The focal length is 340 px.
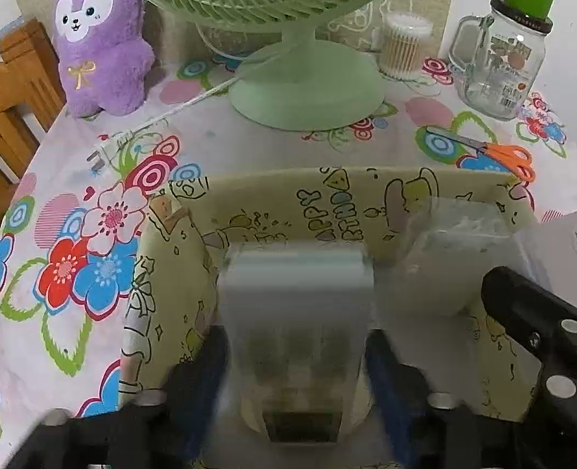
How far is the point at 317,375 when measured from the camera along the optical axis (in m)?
0.101

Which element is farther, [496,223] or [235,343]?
[496,223]

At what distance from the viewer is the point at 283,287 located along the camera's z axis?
0.083 metres

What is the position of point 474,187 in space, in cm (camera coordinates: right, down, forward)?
(10.0, -2.6, 16.0)

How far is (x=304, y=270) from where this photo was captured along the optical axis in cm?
8.4

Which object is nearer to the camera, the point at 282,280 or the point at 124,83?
the point at 282,280

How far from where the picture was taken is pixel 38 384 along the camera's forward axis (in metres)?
0.194

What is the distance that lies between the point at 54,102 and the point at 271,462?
0.538m

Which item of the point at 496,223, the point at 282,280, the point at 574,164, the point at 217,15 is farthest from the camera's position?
the point at 574,164

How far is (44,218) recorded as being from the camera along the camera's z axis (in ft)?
0.919

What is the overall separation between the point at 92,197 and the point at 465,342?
344 mm

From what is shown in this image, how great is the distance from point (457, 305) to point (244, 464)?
164mm

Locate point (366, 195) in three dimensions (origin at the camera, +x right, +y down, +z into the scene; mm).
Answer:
(39, -20, 165)

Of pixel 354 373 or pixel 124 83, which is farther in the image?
pixel 124 83

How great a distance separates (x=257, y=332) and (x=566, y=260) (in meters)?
0.110

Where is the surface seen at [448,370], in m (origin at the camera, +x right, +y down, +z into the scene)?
(0.104, 0.087, 0.187)

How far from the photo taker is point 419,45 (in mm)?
322

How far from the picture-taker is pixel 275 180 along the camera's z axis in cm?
15.7

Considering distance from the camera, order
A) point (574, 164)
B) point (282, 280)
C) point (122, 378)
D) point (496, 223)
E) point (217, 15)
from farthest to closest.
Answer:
point (574, 164), point (217, 15), point (496, 223), point (122, 378), point (282, 280)

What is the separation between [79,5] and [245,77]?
0.730 ft

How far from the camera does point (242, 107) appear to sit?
333mm

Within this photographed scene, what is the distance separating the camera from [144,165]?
0.306m

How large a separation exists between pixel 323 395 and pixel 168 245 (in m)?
0.099
